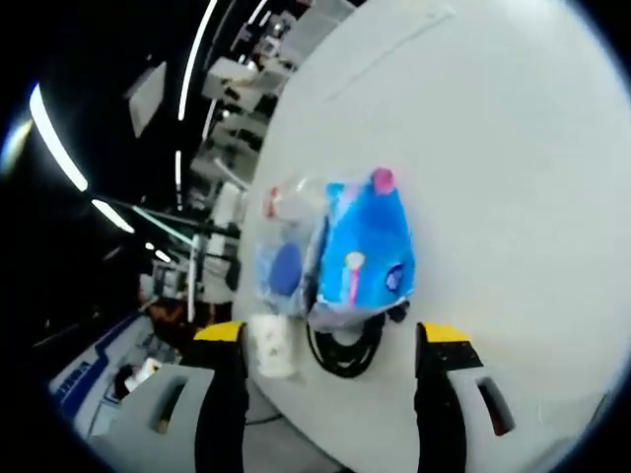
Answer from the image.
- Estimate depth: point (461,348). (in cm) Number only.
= 6.7
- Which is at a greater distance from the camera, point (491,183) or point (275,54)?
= point (275,54)
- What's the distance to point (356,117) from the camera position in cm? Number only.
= 26.2
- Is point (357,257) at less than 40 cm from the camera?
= Yes
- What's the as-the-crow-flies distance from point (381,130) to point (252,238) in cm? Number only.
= 41.9
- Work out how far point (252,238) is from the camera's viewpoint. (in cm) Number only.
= 51.9
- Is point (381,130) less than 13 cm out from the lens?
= No
